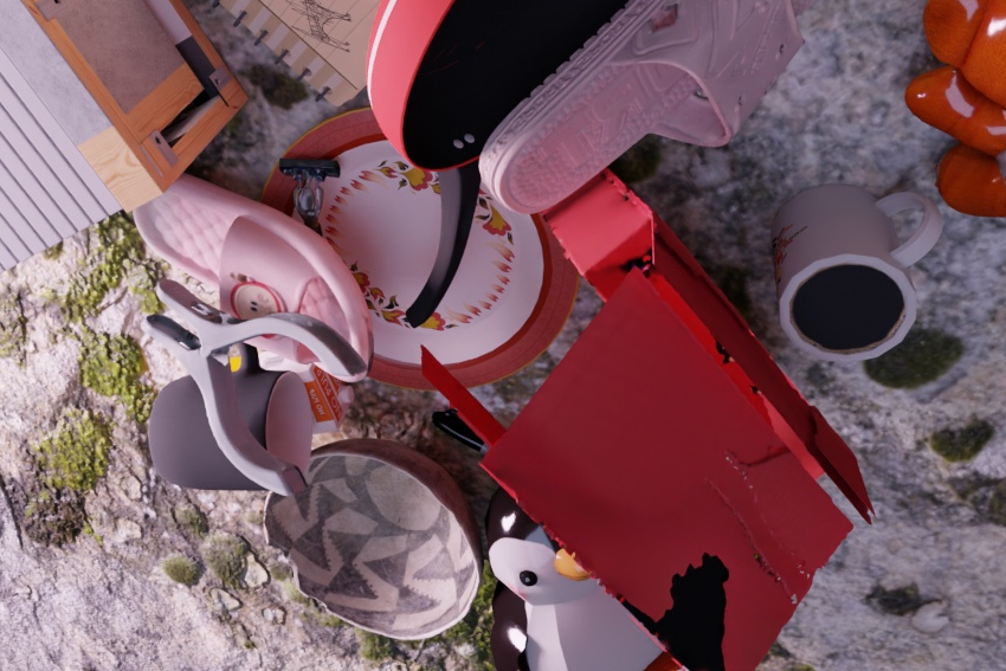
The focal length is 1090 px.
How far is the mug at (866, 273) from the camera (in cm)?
65.5
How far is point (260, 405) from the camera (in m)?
0.74
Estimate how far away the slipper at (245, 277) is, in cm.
74.8
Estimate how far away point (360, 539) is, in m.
0.82
